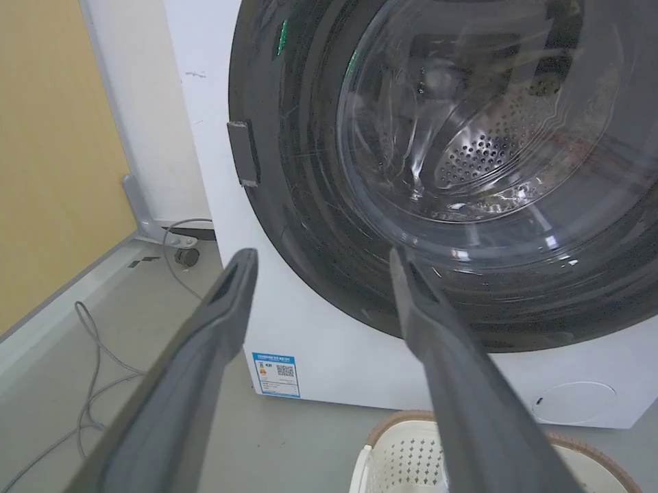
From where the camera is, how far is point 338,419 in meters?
0.573

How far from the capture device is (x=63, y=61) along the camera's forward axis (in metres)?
0.721

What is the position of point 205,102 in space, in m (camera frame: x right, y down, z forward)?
(-0.120, -0.141, 0.322)

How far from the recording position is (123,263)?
3.313 feet

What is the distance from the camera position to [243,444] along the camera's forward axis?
551 millimetres

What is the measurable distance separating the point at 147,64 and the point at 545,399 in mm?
1080

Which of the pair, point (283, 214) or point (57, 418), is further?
point (57, 418)

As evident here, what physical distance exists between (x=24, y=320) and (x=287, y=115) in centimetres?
81.5

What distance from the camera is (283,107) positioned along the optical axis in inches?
11.63

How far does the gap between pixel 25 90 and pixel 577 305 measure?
101.6 cm

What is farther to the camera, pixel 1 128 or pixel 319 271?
pixel 1 128

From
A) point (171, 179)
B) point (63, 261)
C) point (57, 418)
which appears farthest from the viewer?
point (171, 179)

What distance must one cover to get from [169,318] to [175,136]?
19.38 inches

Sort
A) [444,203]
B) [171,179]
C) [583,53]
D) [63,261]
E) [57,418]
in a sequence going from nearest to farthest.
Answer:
1. [583,53]
2. [444,203]
3. [57,418]
4. [63,261]
5. [171,179]

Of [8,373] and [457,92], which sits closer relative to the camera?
[457,92]

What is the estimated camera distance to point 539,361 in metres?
0.441

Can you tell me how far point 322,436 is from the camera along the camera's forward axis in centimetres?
55.1

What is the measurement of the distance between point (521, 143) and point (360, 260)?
0.691 ft

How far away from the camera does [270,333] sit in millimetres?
491

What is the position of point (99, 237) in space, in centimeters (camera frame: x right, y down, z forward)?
(-61.9, -2.5, 89.7)

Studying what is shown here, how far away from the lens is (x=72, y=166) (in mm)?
791

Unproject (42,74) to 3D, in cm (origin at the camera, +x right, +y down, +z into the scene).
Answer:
(-61.4, -36.8, 68.4)

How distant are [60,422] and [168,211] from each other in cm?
64.2
